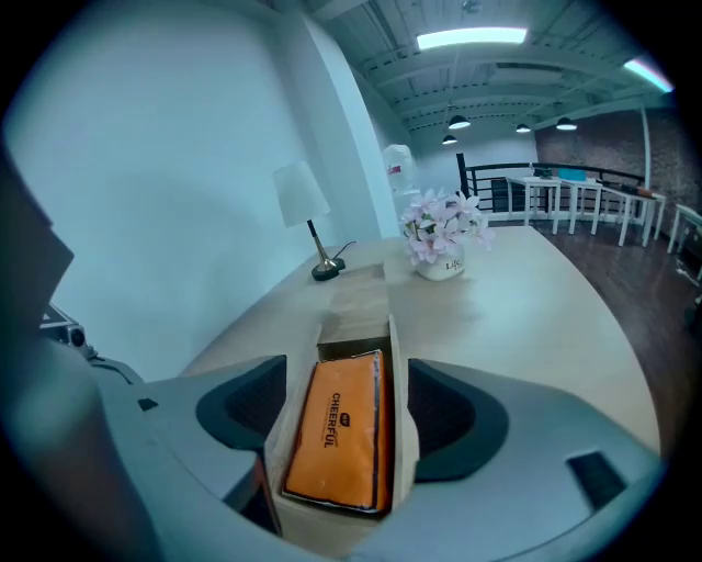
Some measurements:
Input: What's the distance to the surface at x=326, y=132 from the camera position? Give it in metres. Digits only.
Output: 0.812
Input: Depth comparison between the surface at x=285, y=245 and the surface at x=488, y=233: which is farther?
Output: surface at x=285, y=245
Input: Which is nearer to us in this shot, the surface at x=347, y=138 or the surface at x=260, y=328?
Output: surface at x=260, y=328
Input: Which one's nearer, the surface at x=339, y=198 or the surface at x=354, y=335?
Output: surface at x=354, y=335
